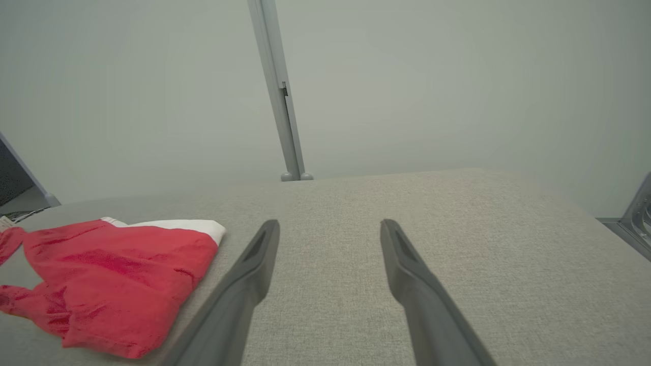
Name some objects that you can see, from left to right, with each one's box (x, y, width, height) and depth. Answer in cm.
red cloth: [0, 220, 217, 138], 21.0 cm
grey metal post: [248, 0, 65, 181], 57.1 cm

